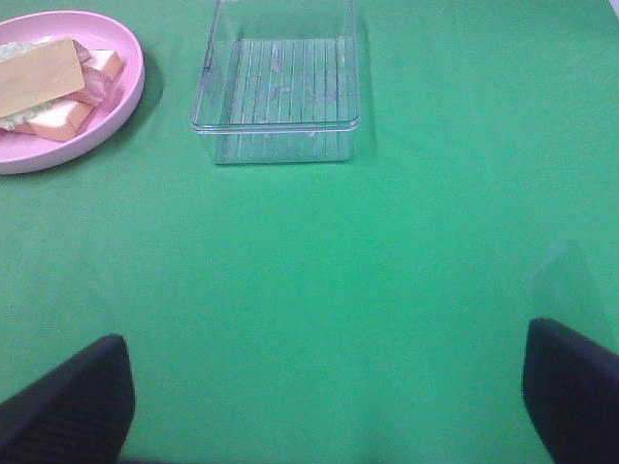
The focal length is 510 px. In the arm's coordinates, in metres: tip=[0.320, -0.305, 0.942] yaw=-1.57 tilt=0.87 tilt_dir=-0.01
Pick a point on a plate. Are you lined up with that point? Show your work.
Plate: at (15, 154)
Spot straight below the gripper: (308, 454)
Gap right in the picture ≈ -0.251 m
Gap up in the picture ≈ 0.242 m
Picture right, in the arm's axes = (cos(yaw), sin(yaw)) = (cos(-1.57), sin(-1.57)) = (0.001, -1.000)
Picture up, in the arm's axes = (-sin(yaw), cos(yaw)) = (1.000, 0.001)
Move = gap right · picture right + gap up · picture up = -0.251 · (0.001, -1.000) + 0.242 · (1.000, 0.001) = (0.242, 0.251) m
Target = tip + move = (0.320, -0.305) + (0.242, 0.251) = (0.562, -0.054) m
Length of the move = √(0.242² + 0.251²) = 0.349 m
Lined up (within 0.02 m)? 0.349 ≥ 0.02, so no
